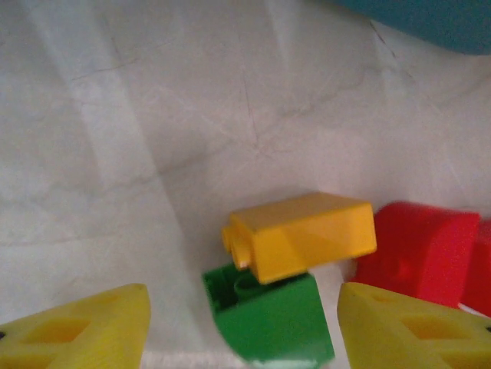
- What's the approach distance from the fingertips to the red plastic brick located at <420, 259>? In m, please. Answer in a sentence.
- The forward distance from the fingertips along the tool axis to the red plastic brick located at <420, 259> is 0.010m.
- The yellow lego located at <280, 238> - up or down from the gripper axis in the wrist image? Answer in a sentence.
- For the jaws to point directly at the yellow lego located at <280, 238>, the camera frame direction is up.
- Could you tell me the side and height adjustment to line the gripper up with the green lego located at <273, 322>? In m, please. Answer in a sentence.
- The gripper is lined up with the green lego located at <273, 322> once it moves 0.008m to the right and 0.001m down.
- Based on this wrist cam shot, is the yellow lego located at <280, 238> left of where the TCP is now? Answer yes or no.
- no
